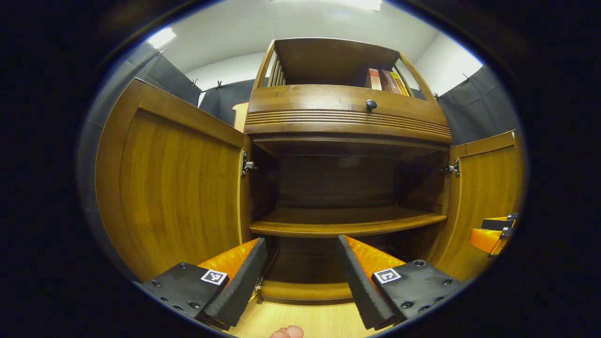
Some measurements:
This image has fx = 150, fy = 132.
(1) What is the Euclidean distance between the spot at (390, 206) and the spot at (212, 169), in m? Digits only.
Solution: 0.659
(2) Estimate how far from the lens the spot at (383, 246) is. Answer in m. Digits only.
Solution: 0.594
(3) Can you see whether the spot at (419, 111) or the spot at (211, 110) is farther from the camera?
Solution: spot at (211, 110)
